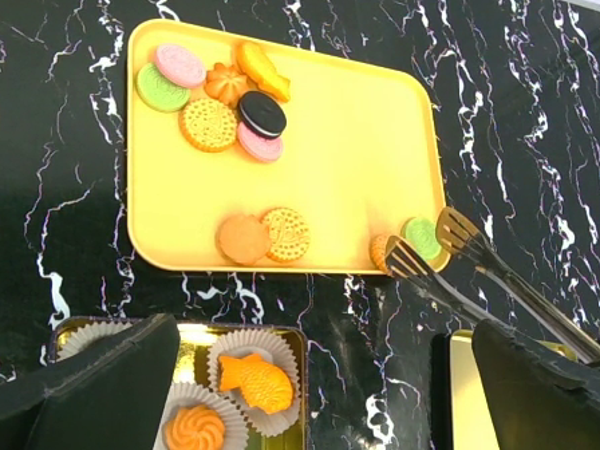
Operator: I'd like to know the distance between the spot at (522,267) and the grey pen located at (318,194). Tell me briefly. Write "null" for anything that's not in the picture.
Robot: null
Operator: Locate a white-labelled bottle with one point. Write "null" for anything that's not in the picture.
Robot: null
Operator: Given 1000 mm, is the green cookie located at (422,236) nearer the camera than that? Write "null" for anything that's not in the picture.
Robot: Yep.
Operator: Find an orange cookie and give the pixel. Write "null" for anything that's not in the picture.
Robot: (379,249)
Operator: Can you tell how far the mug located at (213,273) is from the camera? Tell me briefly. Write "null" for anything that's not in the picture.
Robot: null
